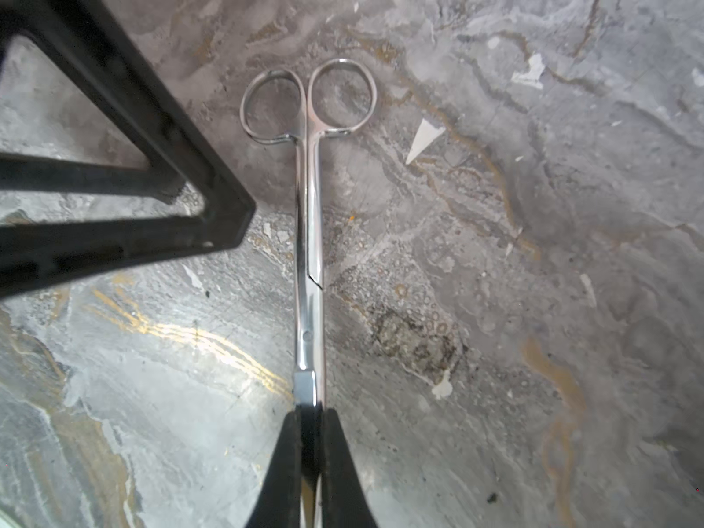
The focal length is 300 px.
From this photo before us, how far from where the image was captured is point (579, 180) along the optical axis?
12.9 cm

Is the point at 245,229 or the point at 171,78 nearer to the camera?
the point at 245,229

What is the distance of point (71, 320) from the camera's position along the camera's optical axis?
0.12 metres

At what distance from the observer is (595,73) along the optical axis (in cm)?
13.1

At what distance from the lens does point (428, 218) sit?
125 mm

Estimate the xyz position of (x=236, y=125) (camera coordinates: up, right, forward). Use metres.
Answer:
(0.057, -0.051, 0.123)

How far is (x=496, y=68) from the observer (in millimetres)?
129

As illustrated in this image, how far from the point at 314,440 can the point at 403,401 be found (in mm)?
50

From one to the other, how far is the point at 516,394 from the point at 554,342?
24mm

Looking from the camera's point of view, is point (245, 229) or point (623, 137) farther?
point (623, 137)

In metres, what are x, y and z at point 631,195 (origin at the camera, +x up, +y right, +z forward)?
(0.025, 0.105, 0.130)

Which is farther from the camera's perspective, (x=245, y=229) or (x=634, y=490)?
(x=634, y=490)

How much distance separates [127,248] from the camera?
5.9 cm

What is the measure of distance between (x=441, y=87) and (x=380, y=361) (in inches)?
4.26

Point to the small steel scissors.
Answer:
[308,218]

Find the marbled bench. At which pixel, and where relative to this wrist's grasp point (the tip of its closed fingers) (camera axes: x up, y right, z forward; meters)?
(548, 273), offset (0.045, 0.090, 0.033)

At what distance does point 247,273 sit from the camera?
121 mm

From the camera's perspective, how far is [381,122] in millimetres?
126

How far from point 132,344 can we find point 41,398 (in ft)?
0.16
